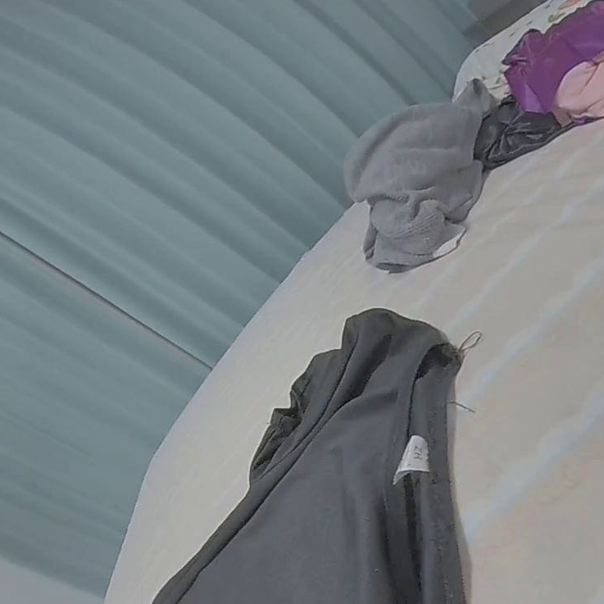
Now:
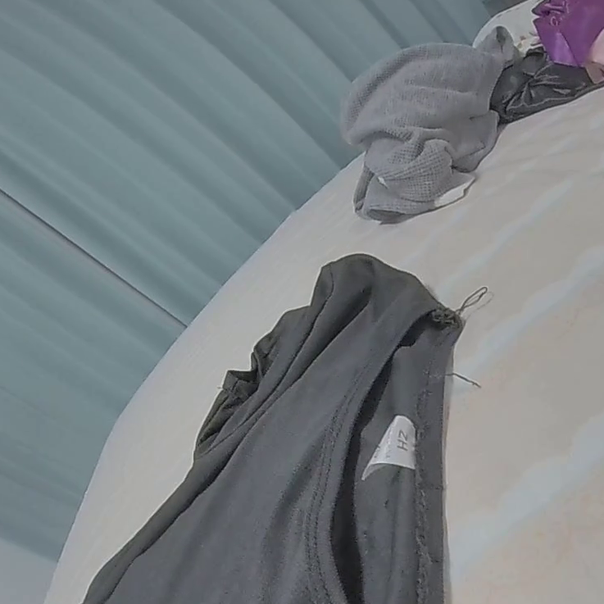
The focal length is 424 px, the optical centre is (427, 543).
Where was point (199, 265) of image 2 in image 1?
[214, 304]
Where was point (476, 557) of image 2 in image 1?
[477, 530]
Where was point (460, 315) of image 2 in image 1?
[459, 352]
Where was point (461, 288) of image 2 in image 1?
[460, 332]
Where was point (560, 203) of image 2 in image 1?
[532, 255]
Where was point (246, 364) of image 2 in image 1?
[286, 402]
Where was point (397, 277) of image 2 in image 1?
[412, 325]
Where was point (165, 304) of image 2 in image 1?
[182, 343]
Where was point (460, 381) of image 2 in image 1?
[460, 408]
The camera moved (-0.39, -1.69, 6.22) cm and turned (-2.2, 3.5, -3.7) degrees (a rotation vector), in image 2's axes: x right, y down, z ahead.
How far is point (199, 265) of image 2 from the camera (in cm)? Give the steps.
In image 1: (214, 304)
Lens distortion: too large to triangulate
Depth ≈ 119.2 cm
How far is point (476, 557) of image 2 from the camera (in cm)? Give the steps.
In image 1: (477, 530)
Lens distortion: small
Without the rotation = (477, 530) rotated by (2.2, -3.5, 3.7) degrees = (452, 516)
Disparity in y = 516 - 557 = -41 px
Pixels from centre = 516 - 543 = -27 px
Depth = (focal length × move down - pixels from centre × move ahead) / disparity = (424 × (-1.69) - (-27) × 6.22) / (-41) = (-716.56 - (-167.94)) / (-41) = -548.62 / (-41) = 13.4 cm
